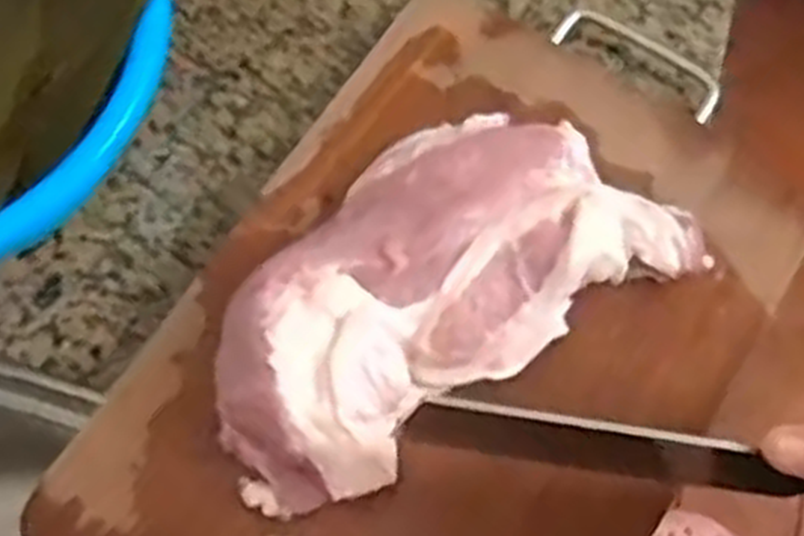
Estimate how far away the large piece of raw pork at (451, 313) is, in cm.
51.2
